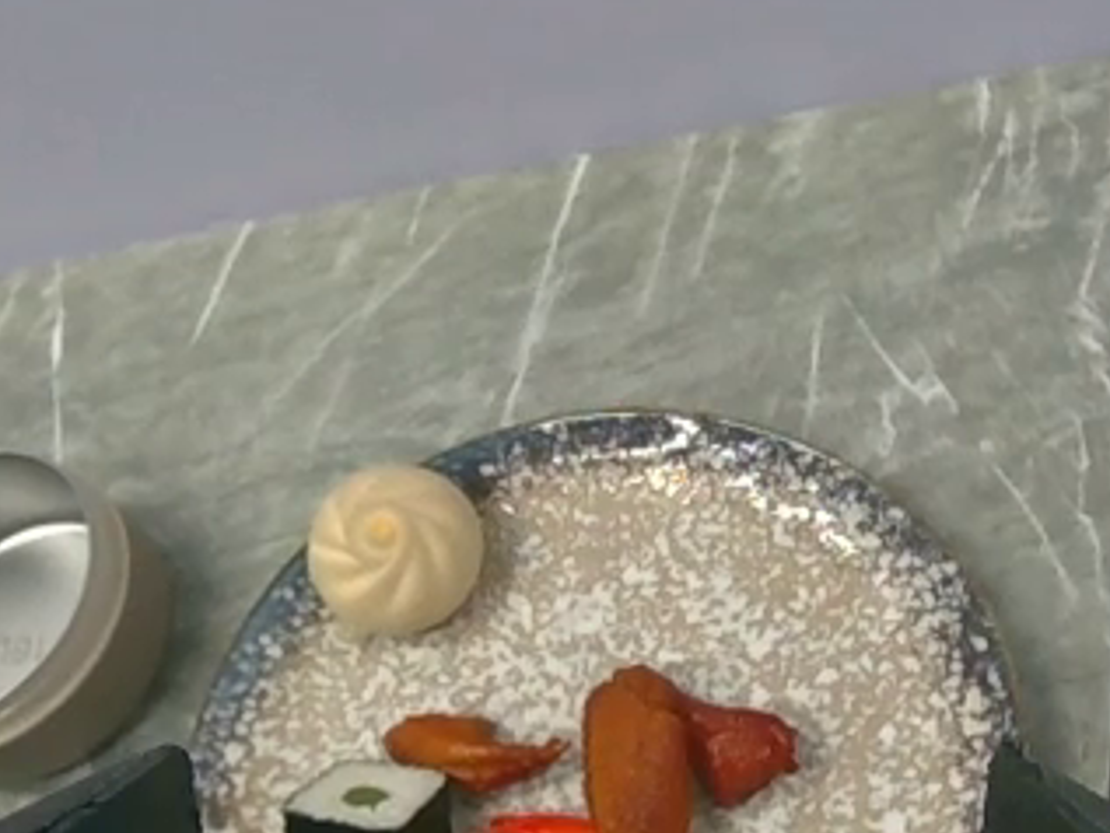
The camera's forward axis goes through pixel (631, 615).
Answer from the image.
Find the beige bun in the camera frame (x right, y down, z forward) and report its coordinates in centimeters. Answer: (-7.5, -2.3, 45.0)
